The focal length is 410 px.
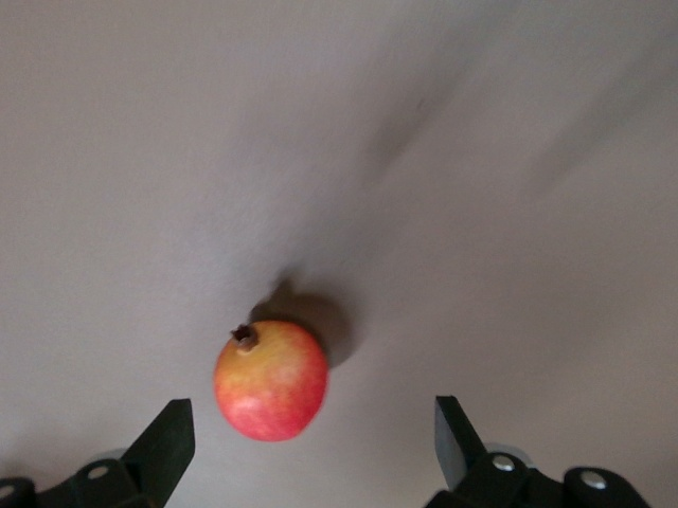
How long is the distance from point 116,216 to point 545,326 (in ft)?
0.949

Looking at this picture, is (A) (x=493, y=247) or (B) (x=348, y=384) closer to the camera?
(A) (x=493, y=247)

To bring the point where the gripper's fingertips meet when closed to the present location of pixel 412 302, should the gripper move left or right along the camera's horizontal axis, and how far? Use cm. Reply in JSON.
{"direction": "right", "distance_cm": 5.7}

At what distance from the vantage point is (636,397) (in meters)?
0.281

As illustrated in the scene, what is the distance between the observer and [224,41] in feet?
0.682

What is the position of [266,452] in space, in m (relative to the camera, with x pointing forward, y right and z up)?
(0.372, -0.069, -0.180)

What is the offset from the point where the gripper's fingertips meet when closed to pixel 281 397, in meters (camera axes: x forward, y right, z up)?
(0.080, -0.025, -0.025)

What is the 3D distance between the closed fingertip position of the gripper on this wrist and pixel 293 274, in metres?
0.120

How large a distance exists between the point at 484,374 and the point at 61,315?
0.327 metres

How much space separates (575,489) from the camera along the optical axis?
0.304ft

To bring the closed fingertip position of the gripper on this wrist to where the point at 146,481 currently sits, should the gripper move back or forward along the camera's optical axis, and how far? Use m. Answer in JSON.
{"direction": "back", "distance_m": 0.050}

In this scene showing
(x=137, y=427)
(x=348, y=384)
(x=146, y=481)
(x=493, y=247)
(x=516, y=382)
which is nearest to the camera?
(x=146, y=481)

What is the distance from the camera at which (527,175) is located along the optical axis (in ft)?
0.718

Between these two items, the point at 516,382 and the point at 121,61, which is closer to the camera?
the point at 121,61

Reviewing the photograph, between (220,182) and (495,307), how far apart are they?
0.618 ft

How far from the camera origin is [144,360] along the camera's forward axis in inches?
13.15

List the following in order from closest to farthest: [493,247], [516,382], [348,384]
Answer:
[493,247] → [516,382] → [348,384]

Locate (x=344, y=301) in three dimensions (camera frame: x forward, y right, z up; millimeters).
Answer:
(276, 2, -31)

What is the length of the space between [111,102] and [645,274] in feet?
1.061

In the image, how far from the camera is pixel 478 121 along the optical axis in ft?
0.687

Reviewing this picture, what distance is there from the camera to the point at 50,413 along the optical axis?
391mm

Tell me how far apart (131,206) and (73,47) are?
0.305 feet

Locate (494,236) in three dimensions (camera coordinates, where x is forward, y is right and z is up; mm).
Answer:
(238, 89, 11)

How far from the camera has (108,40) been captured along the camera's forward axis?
215 mm

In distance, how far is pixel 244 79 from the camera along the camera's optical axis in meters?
0.216

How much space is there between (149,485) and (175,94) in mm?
193
